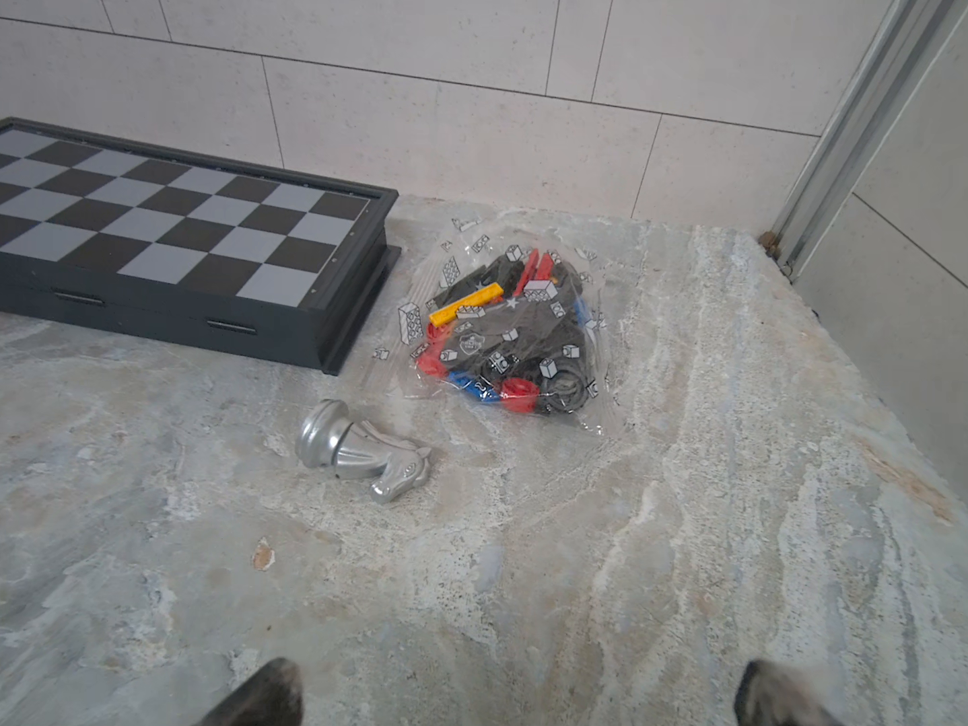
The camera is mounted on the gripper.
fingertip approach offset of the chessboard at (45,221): 0.189 m
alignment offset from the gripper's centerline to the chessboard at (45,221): left: 0.229 m, then up: 0.073 m
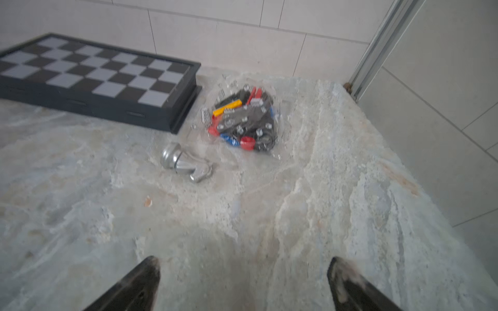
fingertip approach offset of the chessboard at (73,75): 0.191 m
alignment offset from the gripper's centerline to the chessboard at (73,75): left: 0.210 m, then up: 0.087 m
